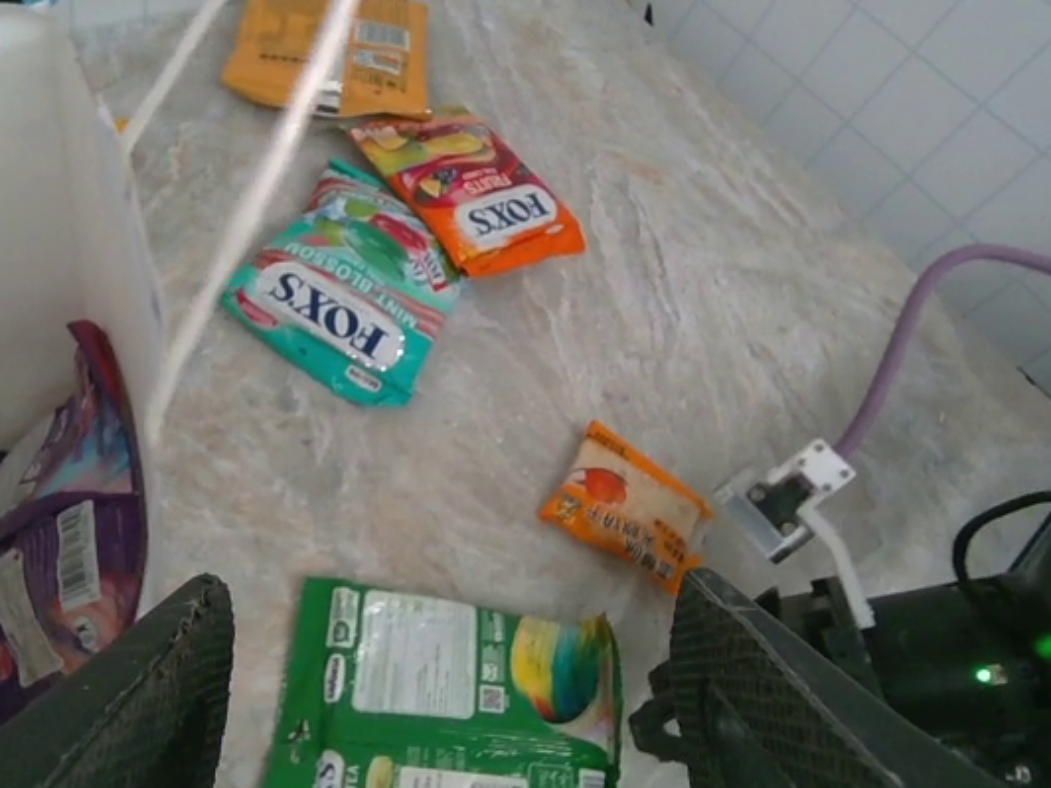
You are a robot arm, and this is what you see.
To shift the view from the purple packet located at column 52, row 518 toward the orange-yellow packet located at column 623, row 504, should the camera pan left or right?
right
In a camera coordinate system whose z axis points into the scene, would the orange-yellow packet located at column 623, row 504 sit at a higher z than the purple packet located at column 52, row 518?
yes
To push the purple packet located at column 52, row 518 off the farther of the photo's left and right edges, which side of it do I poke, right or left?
left
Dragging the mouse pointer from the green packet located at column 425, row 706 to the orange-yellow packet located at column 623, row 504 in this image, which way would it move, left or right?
right
